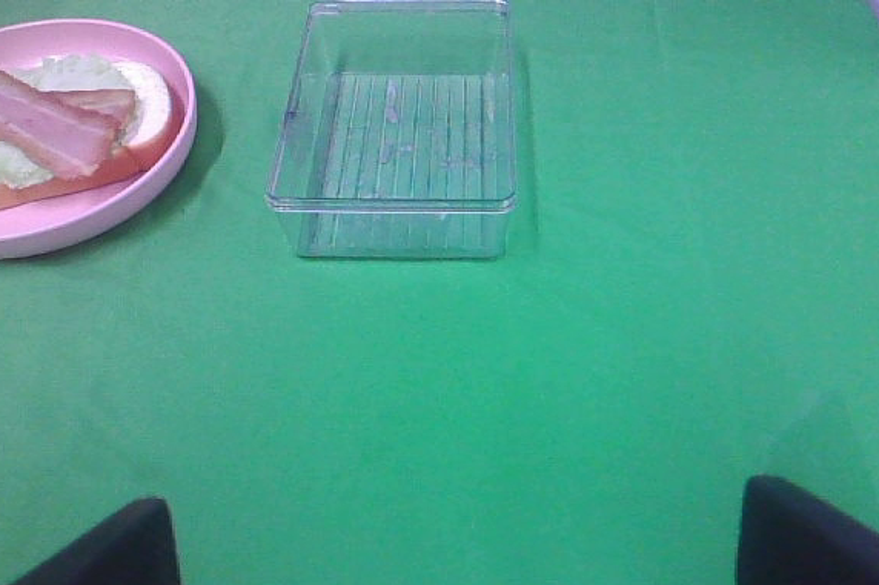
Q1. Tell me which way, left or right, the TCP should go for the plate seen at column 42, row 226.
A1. left

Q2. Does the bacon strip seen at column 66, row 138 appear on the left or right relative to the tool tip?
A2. left

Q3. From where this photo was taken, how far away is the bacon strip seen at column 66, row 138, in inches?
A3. approximately 18.2 inches

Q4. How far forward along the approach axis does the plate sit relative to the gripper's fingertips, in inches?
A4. approximately 12.8 inches

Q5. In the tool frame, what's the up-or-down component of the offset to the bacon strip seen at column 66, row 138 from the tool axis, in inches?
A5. 0.8 inches up

